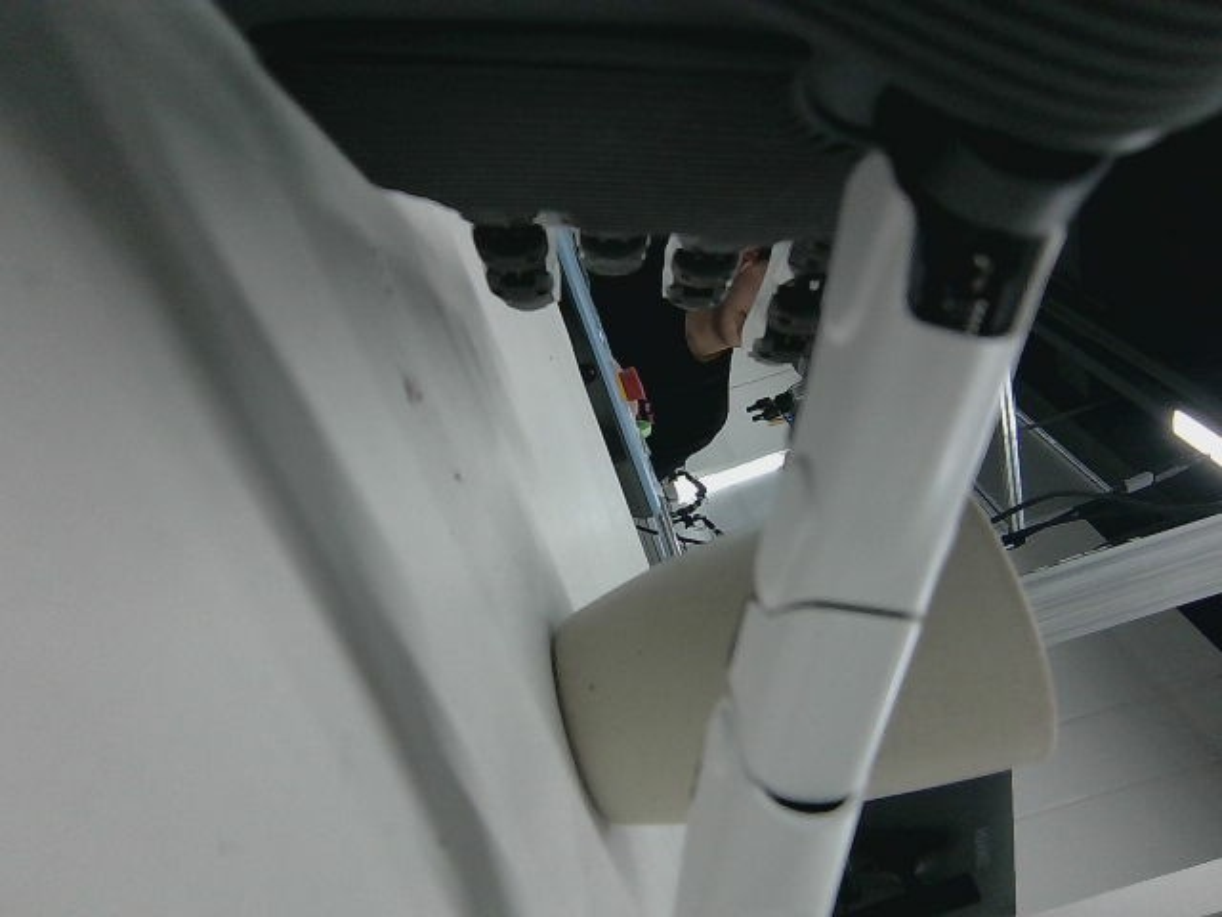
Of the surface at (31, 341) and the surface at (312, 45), the surface at (31, 341) is lower.
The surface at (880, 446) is 62 mm above the table.
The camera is 44 mm above the table.
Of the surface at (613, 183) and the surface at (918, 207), the surface at (613, 183) is lower.
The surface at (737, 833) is 38 mm above the table.
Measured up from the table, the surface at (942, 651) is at 84 mm.
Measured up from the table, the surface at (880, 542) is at 60 mm.
